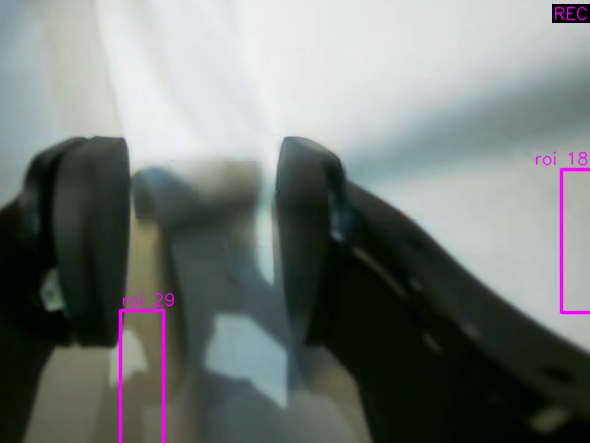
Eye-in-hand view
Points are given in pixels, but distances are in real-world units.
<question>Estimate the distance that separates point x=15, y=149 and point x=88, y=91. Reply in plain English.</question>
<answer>Straight-line distance, point x=15, y=149 to point x=88, y=91: 30 mm.</answer>
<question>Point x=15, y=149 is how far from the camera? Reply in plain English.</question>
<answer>Point x=15, y=149 has a depth from the camera of 145 mm.</answer>
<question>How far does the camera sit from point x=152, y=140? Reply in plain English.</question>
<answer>The photo places point x=152, y=140 at a depth of 145 mm.</answer>
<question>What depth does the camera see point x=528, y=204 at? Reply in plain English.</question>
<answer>The distance from the camera to point x=528, y=204 is 145 mm.</answer>
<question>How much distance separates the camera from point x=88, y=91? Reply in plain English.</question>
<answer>The depth of point x=88, y=91 is 146 mm.</answer>
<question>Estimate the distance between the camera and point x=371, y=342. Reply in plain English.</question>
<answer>Relative to the camera, point x=371, y=342 sits at a depth of 81 mm.</answer>
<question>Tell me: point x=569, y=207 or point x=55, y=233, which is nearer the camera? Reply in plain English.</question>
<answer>Of point x=569, y=207 and point x=55, y=233, the one in front from the camera's view is point x=55, y=233.</answer>
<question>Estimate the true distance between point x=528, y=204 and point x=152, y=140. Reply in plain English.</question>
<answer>From point x=528, y=204 to point x=152, y=140 it is 108 mm.</answer>
